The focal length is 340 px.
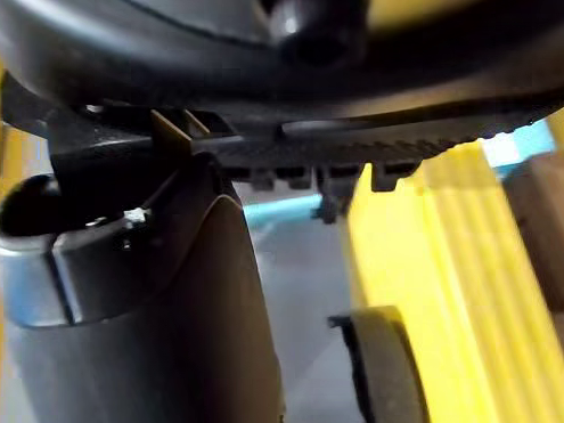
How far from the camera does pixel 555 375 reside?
175 mm

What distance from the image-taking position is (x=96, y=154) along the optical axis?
6.7 cm

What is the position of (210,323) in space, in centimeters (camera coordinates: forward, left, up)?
(6.4, 1.3, -2.1)

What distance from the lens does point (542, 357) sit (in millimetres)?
177

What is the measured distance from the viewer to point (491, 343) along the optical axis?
180 mm

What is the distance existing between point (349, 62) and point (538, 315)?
0.650ft

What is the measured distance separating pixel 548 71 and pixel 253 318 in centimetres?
7.5

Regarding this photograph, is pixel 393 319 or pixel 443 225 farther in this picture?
pixel 393 319

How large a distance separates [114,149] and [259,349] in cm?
5.6

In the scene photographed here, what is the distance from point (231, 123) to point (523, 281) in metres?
0.193

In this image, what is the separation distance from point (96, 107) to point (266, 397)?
76 millimetres

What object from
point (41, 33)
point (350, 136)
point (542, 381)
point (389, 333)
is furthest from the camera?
point (389, 333)

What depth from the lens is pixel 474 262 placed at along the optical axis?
0.188 metres

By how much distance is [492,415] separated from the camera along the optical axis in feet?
0.569

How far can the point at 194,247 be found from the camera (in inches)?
2.44

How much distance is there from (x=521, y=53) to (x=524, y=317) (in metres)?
0.179

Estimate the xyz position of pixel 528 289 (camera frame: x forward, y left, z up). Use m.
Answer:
(0.185, -0.133, -0.042)

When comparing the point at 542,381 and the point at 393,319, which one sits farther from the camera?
the point at 393,319

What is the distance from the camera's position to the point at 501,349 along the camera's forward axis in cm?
17.9

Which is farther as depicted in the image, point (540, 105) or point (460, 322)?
point (460, 322)

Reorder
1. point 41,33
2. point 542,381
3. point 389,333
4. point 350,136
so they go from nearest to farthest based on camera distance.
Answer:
point 41,33 < point 350,136 < point 542,381 < point 389,333

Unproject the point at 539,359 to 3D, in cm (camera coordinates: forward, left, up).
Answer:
(17.7, -13.4, -7.7)

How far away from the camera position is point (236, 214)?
0.280ft
